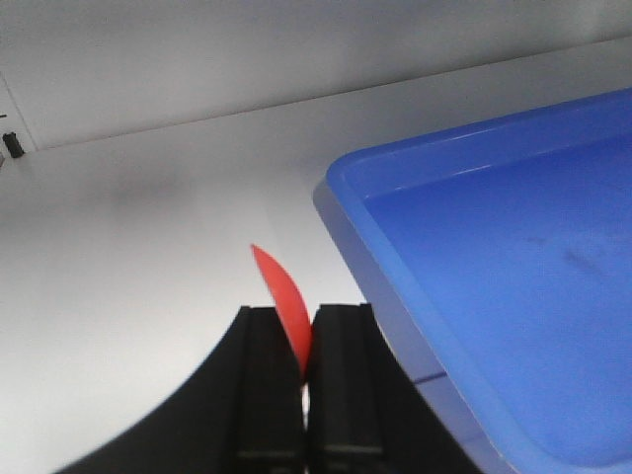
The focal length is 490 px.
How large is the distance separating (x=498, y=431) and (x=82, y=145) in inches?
17.58

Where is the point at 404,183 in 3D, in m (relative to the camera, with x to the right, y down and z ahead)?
(0.076, -0.025, 0.371)

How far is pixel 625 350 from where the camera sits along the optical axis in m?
0.245

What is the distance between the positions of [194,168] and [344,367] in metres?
0.368

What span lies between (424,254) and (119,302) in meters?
0.196

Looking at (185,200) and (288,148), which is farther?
(288,148)

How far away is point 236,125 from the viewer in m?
0.492

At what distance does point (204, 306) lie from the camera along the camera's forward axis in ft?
0.987

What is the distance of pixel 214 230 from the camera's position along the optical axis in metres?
0.359

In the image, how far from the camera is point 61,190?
42.5 centimetres

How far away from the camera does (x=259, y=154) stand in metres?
0.442

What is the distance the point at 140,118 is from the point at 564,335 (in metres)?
0.424

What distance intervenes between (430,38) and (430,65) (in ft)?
0.102

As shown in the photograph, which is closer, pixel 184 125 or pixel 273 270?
pixel 273 270

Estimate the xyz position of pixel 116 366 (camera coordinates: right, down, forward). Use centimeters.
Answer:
(-10.4, 8.4, 27.1)

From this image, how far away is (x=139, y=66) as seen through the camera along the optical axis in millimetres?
473

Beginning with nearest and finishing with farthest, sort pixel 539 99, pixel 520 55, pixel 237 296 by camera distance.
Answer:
pixel 237 296 < pixel 539 99 < pixel 520 55

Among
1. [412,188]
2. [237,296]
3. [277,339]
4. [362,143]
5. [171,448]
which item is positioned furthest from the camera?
[362,143]

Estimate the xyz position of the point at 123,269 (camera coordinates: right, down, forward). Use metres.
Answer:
(-0.124, 0.037, 0.335)

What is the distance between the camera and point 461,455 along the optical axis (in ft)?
0.220

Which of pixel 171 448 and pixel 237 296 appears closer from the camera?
pixel 171 448

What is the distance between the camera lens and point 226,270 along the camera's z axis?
0.324 meters

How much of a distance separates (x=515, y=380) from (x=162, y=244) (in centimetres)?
24.2
